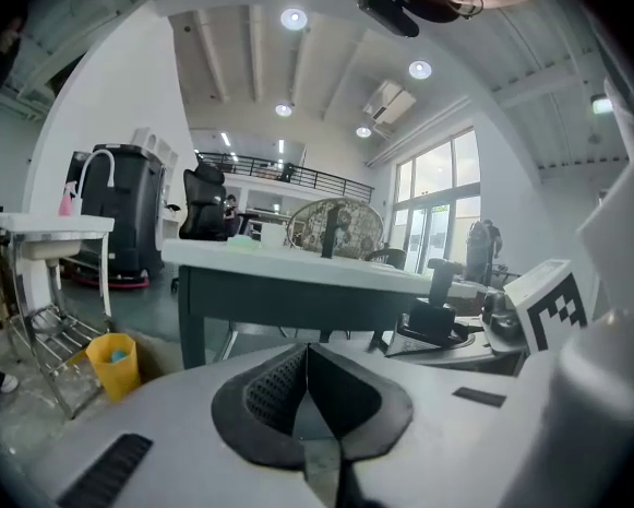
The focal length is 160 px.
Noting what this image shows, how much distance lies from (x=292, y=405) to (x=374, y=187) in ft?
24.338

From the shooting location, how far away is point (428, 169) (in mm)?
4379

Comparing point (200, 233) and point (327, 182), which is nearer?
point (200, 233)

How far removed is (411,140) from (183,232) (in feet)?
21.168

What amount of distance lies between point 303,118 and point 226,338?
22.028 feet

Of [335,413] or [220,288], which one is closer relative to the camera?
[335,413]

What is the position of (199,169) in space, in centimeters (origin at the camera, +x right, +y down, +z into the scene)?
(-101.8, -75.8, 117.1)

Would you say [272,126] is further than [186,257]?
Yes

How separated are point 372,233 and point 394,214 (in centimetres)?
570.6

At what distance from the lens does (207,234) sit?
3.795 ft

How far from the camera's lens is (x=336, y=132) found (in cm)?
540.5

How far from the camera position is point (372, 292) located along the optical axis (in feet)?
0.850

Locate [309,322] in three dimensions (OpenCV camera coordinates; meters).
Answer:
(-0.011, 0.106, 0.241)

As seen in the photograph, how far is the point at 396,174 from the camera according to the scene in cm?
563.4

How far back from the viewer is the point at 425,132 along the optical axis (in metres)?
3.967

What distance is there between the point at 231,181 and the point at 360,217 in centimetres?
598.3

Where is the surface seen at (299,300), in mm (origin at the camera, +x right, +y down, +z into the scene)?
(-25, 69, 234)

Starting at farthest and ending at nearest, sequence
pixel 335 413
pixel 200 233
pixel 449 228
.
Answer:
pixel 449 228
pixel 200 233
pixel 335 413

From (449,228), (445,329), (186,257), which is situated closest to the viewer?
(445,329)

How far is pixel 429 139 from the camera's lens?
12.651 feet

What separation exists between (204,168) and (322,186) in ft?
17.472

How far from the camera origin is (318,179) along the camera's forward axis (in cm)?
600.2

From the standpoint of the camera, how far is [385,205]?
19.080 feet
